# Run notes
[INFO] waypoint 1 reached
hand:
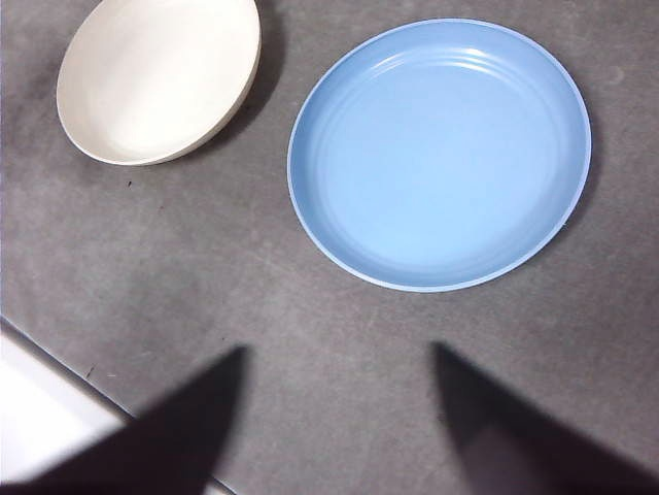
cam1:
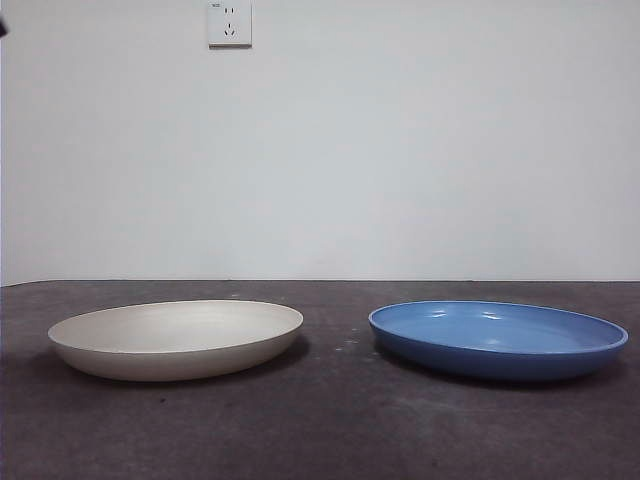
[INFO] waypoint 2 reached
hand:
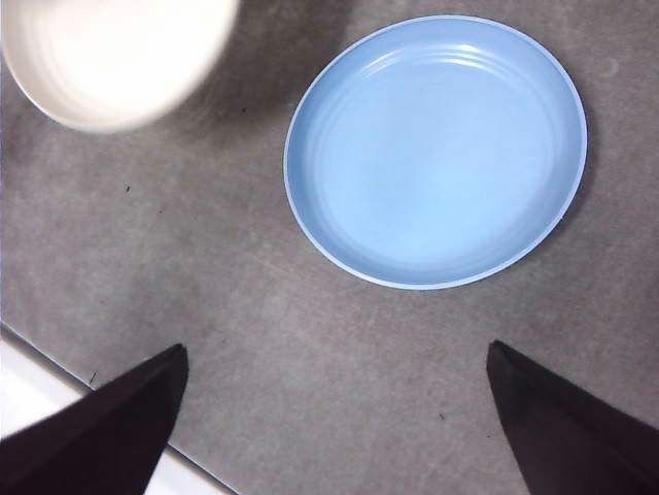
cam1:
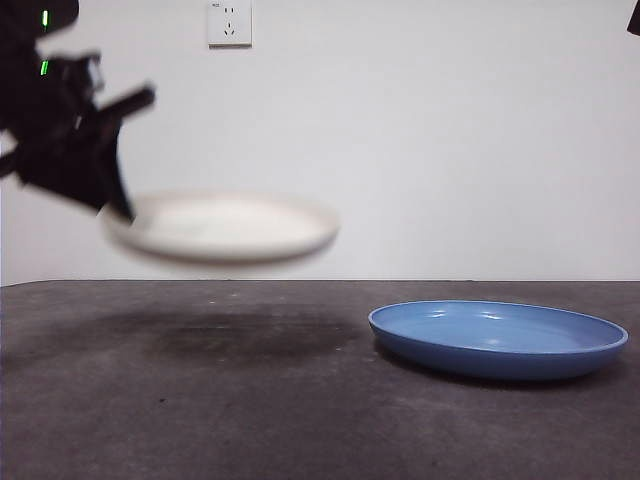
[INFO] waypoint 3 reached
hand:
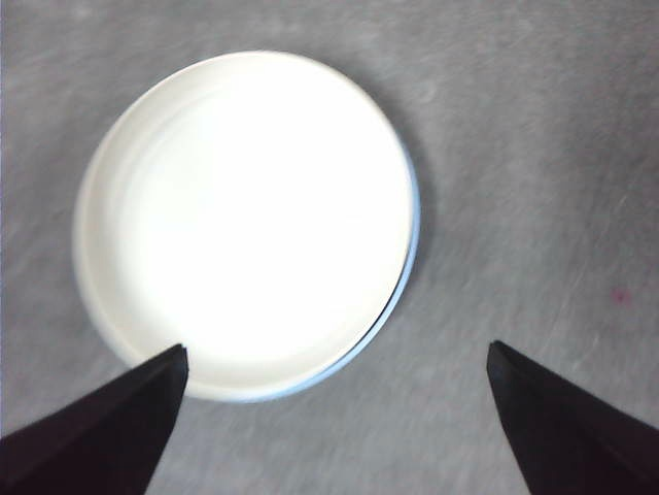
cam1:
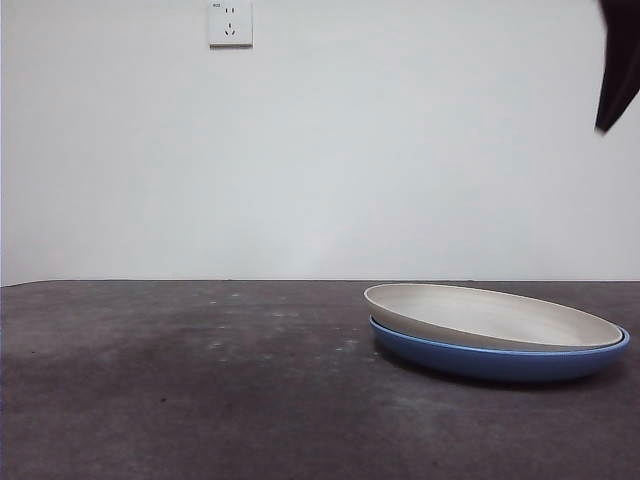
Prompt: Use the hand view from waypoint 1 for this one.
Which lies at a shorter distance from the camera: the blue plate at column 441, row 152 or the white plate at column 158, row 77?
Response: the blue plate

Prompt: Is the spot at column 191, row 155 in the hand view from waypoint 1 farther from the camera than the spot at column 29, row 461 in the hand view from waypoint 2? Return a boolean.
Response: true

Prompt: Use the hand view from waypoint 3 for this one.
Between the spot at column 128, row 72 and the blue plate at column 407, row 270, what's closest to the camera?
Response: the blue plate at column 407, row 270

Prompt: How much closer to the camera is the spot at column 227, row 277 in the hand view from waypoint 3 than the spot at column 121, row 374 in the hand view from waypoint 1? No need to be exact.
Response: 50 mm

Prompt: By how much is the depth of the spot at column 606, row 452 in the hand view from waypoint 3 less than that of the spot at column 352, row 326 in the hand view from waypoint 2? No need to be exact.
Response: 244 mm

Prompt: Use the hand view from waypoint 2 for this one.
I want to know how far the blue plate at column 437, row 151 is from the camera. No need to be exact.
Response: 335 mm

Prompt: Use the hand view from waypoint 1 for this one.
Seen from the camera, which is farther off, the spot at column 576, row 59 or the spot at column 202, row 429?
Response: the spot at column 576, row 59

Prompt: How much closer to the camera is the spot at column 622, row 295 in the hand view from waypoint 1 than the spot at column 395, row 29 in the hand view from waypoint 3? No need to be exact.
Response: 43 mm

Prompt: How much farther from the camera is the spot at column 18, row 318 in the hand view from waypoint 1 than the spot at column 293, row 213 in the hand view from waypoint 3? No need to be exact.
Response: 90 mm

